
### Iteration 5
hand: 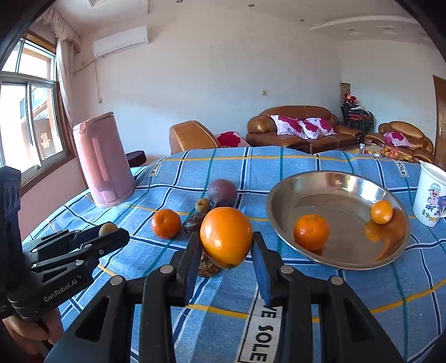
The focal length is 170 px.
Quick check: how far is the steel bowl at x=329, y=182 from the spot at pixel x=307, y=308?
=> roughly 298 millimetres
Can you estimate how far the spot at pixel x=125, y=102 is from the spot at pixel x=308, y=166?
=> Looks like 2502 millimetres.
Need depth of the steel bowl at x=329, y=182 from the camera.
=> 286 millimetres, roughly.
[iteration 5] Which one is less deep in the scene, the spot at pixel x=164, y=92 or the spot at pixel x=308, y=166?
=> The closer one is the spot at pixel x=308, y=166.

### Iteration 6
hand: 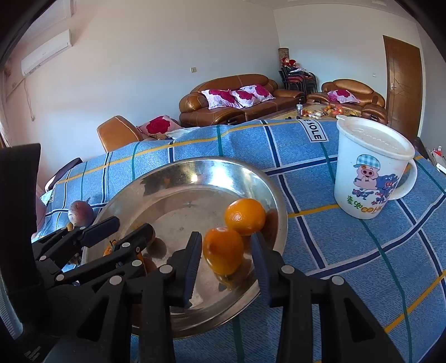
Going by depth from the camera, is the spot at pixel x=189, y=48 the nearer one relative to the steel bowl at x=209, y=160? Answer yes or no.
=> No

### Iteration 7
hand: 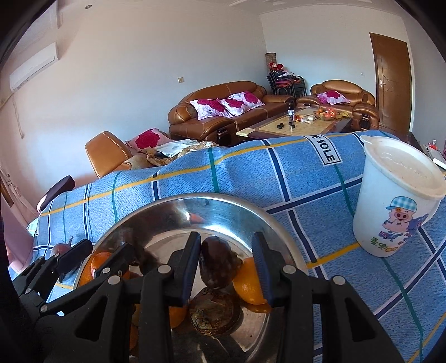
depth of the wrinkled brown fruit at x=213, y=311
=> I'd estimate 102 millimetres.
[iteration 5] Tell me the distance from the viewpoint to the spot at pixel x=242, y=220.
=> About 105 millimetres.

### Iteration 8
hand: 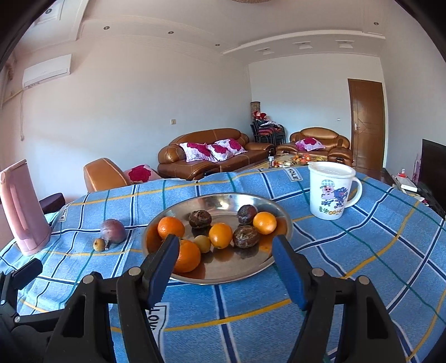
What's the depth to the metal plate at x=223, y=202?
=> About 359 millimetres.
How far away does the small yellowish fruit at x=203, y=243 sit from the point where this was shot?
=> Looks like 238 millimetres.
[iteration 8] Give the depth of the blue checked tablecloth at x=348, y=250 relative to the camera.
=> Looks like 199 millimetres.
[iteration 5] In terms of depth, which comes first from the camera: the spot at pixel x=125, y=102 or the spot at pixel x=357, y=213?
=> The spot at pixel x=357, y=213 is nearer.
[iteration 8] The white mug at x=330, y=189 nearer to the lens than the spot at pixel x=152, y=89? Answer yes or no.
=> Yes
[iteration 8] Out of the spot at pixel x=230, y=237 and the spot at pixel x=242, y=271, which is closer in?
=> The spot at pixel x=242, y=271 is nearer the lens.
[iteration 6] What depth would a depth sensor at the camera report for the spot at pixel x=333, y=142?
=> Roughly 225 millimetres.
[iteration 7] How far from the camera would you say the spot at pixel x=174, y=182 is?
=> 213 millimetres or so.
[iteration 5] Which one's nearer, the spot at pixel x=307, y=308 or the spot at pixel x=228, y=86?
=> The spot at pixel x=307, y=308, it seems.
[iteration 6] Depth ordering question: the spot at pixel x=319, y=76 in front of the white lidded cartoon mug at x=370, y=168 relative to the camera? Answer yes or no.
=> No
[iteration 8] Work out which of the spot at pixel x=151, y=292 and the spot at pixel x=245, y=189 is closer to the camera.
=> Closer: the spot at pixel x=151, y=292
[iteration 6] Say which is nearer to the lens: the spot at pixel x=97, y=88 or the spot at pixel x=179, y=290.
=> Closer: the spot at pixel x=179, y=290
